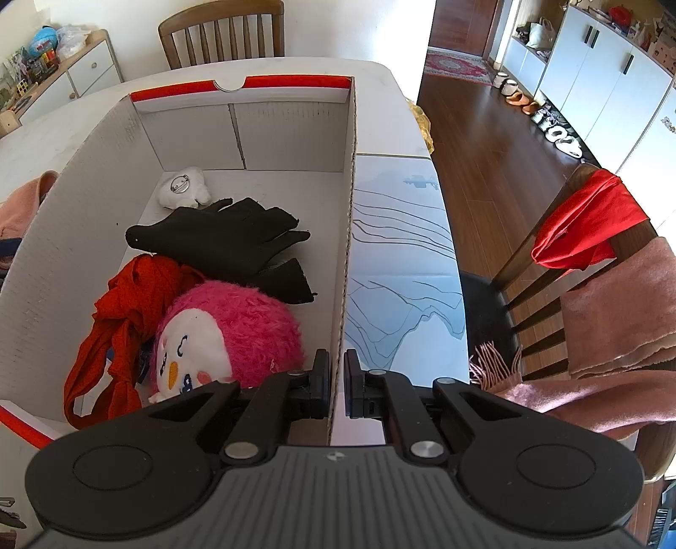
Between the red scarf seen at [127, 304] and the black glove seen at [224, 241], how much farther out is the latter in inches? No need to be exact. approx. 2 inches
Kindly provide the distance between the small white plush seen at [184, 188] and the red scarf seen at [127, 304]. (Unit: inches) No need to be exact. approx. 6 inches
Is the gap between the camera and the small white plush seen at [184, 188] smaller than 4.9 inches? no
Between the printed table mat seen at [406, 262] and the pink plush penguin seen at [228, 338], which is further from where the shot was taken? the printed table mat
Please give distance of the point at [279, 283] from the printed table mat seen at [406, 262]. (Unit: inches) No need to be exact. approx. 4 inches
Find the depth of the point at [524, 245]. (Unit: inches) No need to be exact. approx. 20 inches
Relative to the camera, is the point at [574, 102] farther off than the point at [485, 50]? no
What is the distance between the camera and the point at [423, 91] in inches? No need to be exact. approx. 70 inches
